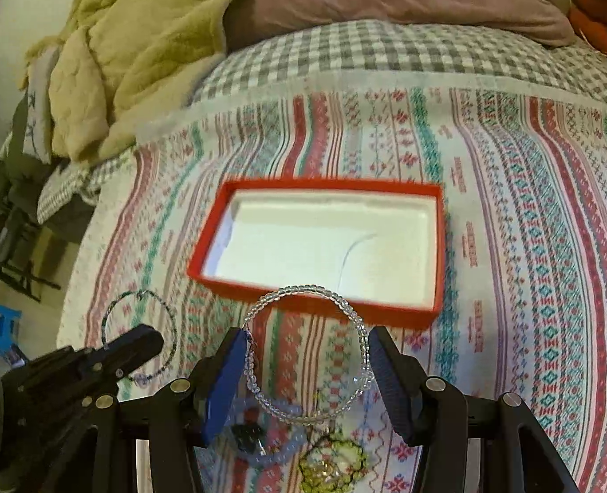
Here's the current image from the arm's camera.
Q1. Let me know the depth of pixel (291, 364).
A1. I'd say 20.1cm.

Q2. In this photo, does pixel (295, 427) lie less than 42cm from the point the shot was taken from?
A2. yes

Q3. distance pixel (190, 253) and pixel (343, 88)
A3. I get 26.7cm.

